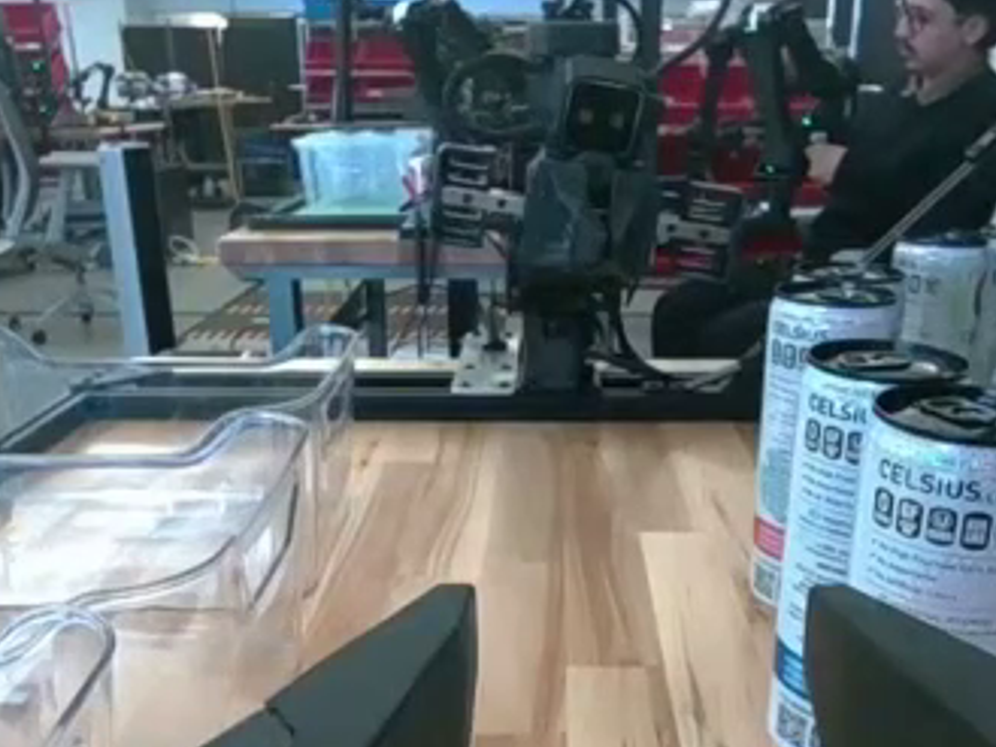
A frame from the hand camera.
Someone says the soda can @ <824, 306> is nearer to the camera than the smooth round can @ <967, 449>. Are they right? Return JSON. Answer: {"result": "no"}
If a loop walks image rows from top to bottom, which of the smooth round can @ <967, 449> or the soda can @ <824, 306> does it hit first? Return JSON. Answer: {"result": "the soda can"}
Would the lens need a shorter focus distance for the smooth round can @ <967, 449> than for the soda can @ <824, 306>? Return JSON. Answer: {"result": "yes"}
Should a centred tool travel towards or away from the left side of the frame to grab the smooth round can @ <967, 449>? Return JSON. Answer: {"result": "away from"}
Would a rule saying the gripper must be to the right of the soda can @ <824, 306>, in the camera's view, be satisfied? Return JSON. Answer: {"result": "no"}
